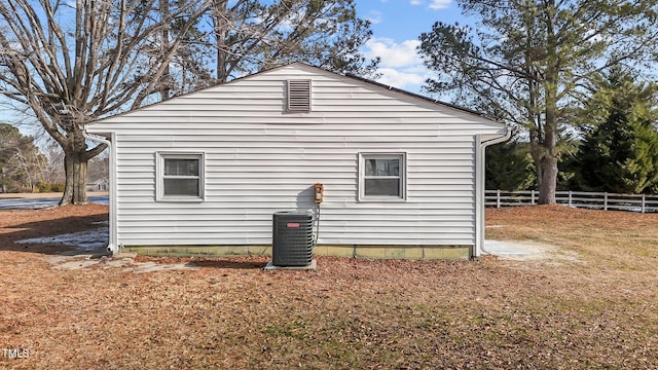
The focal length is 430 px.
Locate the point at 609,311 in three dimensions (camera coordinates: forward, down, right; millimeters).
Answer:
(4918, 1460, 3221)

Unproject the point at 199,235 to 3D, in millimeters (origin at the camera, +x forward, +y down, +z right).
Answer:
(7941, 945, -2395)

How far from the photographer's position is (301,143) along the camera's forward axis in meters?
7.96

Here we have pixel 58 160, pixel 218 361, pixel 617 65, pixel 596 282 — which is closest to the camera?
pixel 218 361

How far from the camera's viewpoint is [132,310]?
190 inches

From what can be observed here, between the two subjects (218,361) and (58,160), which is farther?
(58,160)

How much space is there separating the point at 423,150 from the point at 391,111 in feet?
3.06

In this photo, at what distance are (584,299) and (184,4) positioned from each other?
15.6 meters

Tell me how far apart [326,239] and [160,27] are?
11.7 metres

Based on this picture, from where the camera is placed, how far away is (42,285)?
19.4 feet

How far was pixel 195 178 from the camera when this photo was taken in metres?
7.96

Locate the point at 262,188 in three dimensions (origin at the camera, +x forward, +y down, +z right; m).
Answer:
(7.96, 0.07, -1.23)

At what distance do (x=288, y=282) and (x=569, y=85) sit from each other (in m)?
14.8

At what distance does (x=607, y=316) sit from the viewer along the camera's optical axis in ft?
15.6

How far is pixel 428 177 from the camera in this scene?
7902mm

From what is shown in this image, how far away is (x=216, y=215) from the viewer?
794 centimetres

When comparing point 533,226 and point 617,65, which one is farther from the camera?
point 617,65

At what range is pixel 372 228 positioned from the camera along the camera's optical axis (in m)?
7.93

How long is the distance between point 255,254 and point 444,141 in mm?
4084

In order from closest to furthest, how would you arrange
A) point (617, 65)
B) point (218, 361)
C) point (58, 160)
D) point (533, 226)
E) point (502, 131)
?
point (218, 361) < point (502, 131) < point (533, 226) < point (617, 65) < point (58, 160)

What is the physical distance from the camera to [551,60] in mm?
16016

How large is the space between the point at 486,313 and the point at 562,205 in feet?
58.6
